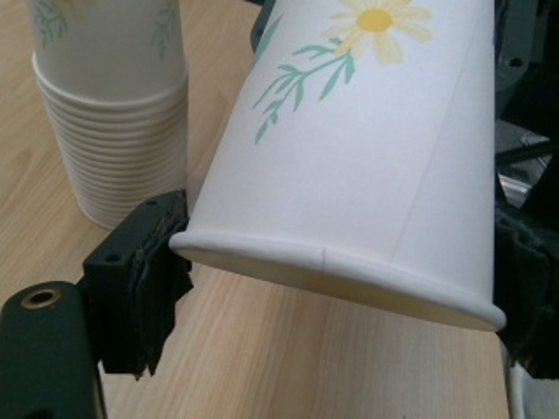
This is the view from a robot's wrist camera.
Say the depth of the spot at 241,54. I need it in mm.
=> ~401 millimetres
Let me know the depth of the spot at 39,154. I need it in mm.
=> ~268 millimetres
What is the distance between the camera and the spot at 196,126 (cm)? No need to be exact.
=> ~32 centimetres
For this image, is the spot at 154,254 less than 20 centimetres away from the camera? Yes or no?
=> yes
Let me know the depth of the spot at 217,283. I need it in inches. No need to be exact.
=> ~9 inches
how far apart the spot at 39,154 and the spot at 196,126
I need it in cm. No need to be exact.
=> ~12 centimetres
